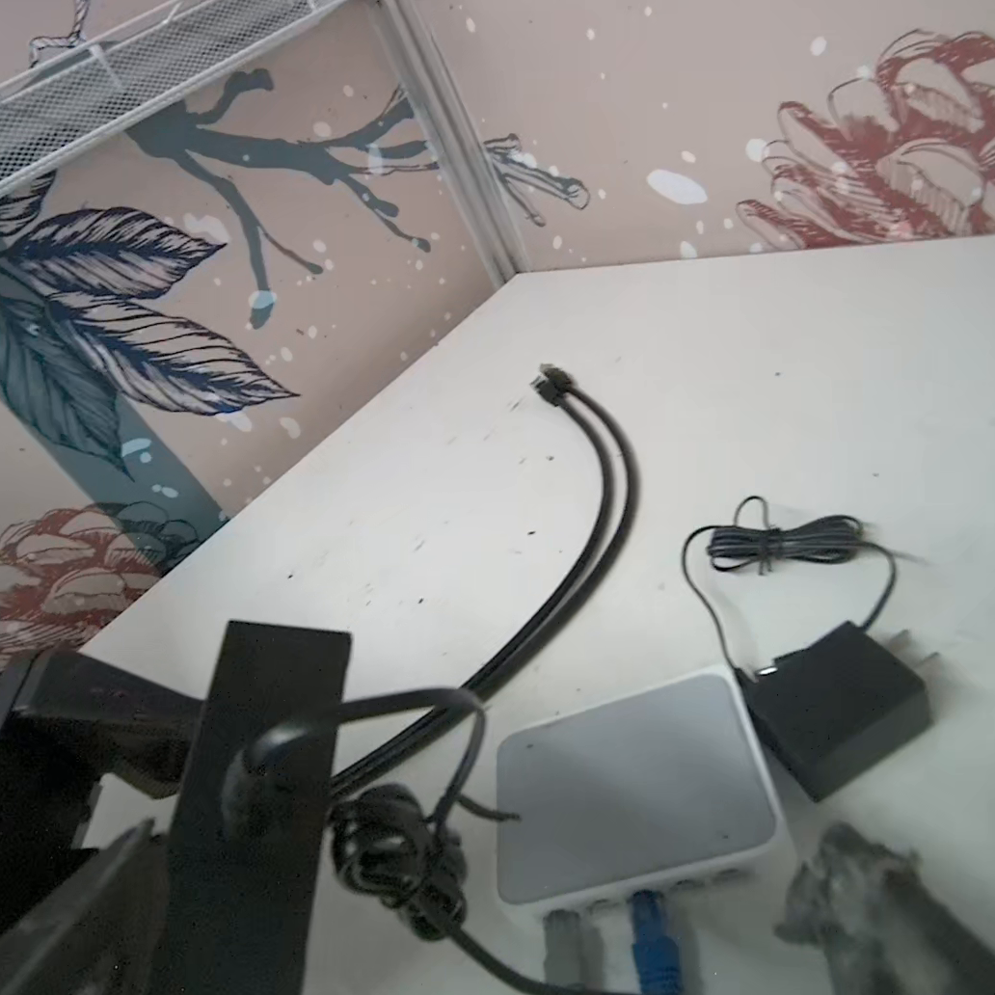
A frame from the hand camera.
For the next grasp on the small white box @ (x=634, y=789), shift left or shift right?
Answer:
right
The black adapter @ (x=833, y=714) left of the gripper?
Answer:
no
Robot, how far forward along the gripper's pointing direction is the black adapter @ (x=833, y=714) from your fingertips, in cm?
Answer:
9.9 cm
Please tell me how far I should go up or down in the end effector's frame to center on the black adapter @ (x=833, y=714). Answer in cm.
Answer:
7.5 cm down
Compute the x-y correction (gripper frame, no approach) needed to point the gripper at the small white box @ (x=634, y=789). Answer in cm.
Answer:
5.4 cm to the right, 10.9 cm down
